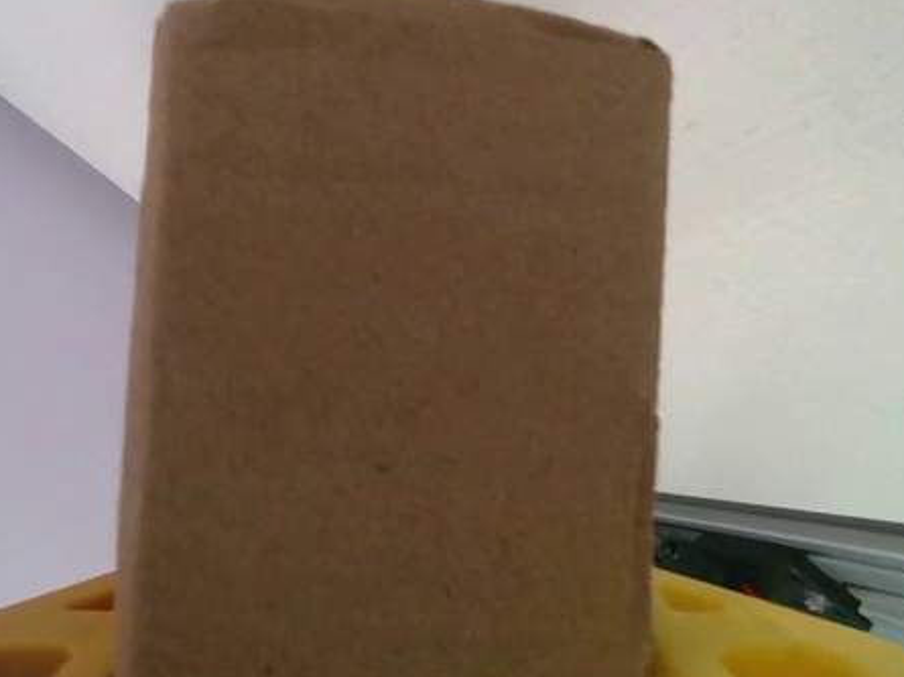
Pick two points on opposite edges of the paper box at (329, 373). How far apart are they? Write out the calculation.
Physical size ≈ 4.1 cm
Edge pixels: (130, 366), (656, 385)
Size in the image = √((656 − 130)² + (385 − 366)²) = 526 px
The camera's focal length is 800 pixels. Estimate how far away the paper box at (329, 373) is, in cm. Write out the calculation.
Distance from the camera = focal length × physical size ÷ size in the image = 800 × 4.1 ÷ 526 = 6.2 cm
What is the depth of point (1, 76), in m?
0.626
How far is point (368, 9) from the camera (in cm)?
6.0
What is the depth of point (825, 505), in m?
0.349
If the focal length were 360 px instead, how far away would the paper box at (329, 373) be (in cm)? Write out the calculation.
Distance from the camera = focal length × physical size ÷ size in the image = 360 × 4.1 ÷ 526 = 2.8 cm
